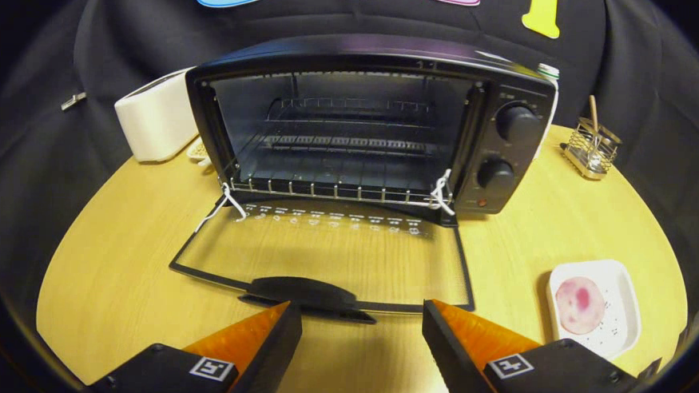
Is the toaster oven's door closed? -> No, the toaster oven's door is hanging open.
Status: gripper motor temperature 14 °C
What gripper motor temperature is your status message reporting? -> My status message reports a gripper motor temperature of 14 °C.
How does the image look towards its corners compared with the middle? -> The corners are darker than the middle, which is brightly lit.
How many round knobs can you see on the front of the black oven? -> There are two round knobs on the front of the oven.
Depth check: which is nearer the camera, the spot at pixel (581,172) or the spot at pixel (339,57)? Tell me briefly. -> the spot at pixel (339,57)
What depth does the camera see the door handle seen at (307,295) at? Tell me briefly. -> Close to 8.2 in.
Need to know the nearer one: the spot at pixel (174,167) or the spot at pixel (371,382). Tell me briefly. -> Should be the spot at pixel (371,382).
